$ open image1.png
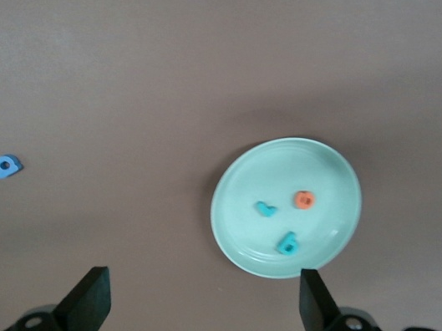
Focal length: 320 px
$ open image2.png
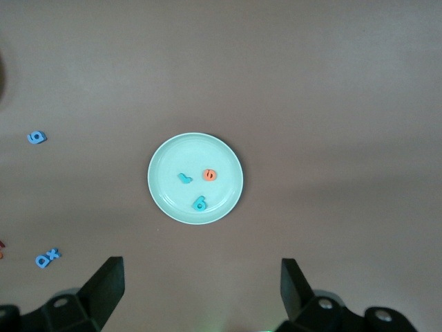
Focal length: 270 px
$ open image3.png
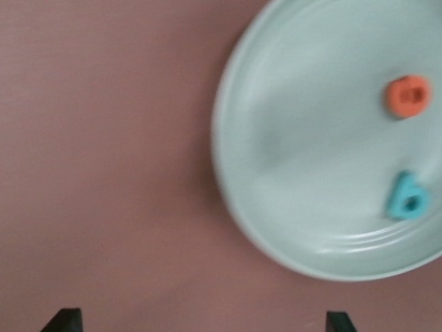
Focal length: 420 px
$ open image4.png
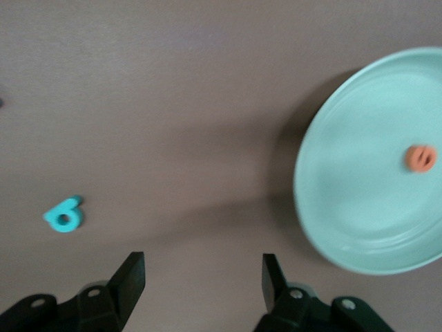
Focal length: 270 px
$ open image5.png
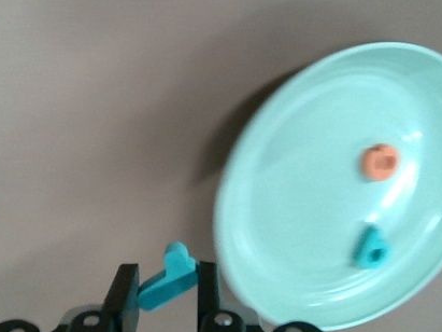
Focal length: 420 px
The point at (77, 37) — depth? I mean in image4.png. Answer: about 202 mm
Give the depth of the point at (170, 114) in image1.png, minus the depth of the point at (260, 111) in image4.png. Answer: 168 mm
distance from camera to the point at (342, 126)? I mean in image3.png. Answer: about 257 mm
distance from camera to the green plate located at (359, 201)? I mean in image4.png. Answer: about 252 mm
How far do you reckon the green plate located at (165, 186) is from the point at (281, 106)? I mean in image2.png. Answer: about 294 mm
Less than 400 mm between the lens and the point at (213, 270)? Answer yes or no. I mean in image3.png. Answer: yes
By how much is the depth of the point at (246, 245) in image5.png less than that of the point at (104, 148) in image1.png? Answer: 131 mm
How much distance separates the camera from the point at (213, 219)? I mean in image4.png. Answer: about 250 mm
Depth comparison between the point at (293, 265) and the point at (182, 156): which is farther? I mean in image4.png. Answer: the point at (293, 265)
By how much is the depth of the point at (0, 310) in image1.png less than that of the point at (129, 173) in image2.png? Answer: 127 mm
